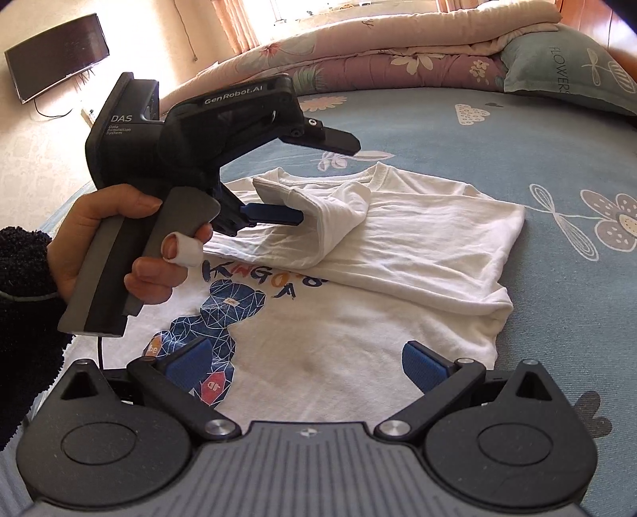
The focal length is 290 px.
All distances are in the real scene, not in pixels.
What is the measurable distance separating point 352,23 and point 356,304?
2.765ft

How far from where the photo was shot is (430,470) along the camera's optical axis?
43mm

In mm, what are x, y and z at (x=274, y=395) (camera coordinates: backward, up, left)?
(-187, -82, 22)

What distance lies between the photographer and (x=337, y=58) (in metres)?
0.71

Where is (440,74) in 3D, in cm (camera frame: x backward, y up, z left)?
(-59.3, 52.5, -35.0)

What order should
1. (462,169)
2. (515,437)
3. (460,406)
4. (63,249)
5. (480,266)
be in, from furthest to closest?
(462,169) > (480,266) > (63,249) > (460,406) > (515,437)

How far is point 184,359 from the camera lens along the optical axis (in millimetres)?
107

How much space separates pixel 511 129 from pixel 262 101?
1.502ft

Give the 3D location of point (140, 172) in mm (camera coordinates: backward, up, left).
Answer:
(-160, 64, 107)

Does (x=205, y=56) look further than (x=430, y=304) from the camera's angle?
Yes

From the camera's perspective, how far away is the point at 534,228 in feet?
0.73

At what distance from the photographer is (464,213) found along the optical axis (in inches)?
9.79

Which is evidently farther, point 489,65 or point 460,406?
point 489,65

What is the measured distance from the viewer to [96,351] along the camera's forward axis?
0.26 metres

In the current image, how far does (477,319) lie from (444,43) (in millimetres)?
797

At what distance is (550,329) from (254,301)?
9.38 inches

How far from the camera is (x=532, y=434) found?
0.144ft

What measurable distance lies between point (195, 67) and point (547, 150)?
107.95 inches

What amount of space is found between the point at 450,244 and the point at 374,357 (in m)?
0.12

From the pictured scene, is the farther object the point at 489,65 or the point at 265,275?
the point at 489,65

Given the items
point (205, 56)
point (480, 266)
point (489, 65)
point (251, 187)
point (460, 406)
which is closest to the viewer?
point (460, 406)

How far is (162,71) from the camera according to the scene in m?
1.77

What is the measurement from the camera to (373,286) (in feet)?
0.73
